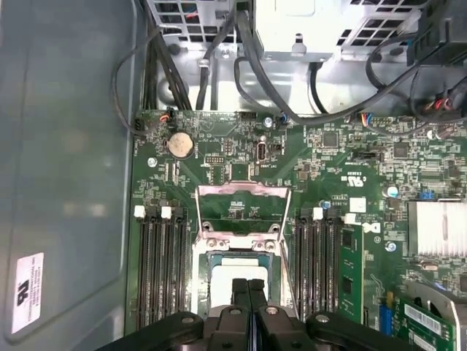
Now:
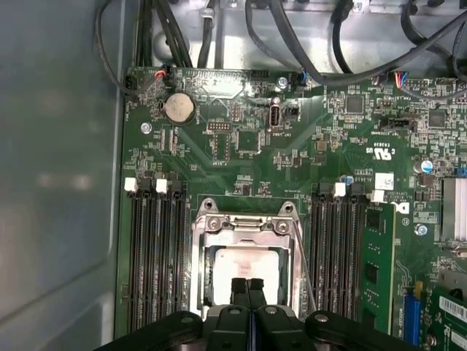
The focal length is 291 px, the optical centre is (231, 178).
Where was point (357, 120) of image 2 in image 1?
[332, 152]
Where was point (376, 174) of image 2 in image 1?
[351, 199]
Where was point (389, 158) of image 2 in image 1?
[361, 184]
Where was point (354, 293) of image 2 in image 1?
[334, 303]
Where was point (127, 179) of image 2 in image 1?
[136, 207]
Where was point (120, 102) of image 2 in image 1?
[130, 140]
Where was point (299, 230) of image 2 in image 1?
[285, 249]
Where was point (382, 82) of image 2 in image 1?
[353, 121]
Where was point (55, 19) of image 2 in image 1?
[84, 86]
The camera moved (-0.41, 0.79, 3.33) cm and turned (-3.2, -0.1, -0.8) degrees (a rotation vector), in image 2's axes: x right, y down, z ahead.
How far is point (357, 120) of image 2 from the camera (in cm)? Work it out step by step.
Match in image 1: (332, 152)
Lens distortion: small
Corrected for the turn = (332, 152) rotated by (3.2, 0.1, 0.8) degrees = (334, 137)
Parallax in x = 334 − 357 = -23 px
Pixels from centre = 334 − 231 = 103 px
Depth = (focal length × move right − pixels from centre × move ahead) ÷ parallax = (291 × (-0.41) − 103 × 3.33) ÷ (-23) = (-119.31 − 342.99) ÷ (-23) = -462.3 ÷ (-23) = 20.1 cm
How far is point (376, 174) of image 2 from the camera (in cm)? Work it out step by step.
Match in image 1: (351, 199)
Lens distortion: small
Corrected for the turn = (351, 199) rotated by (3.2, 0.1, 0.8) degrees = (351, 184)
Parallax in x = 351 − 376 = -25 px
Pixels from centre = 351 − 231 = 120 px
Depth = (focal length × move right − pixels from centre × move ahead) ÷ parallax = (291 × (-0.41) − 120 × 3.33) ÷ (-25) = (-119.31 − 399.6) ÷ (-25) = -518.91 ÷ (-25) = 20.8 cm
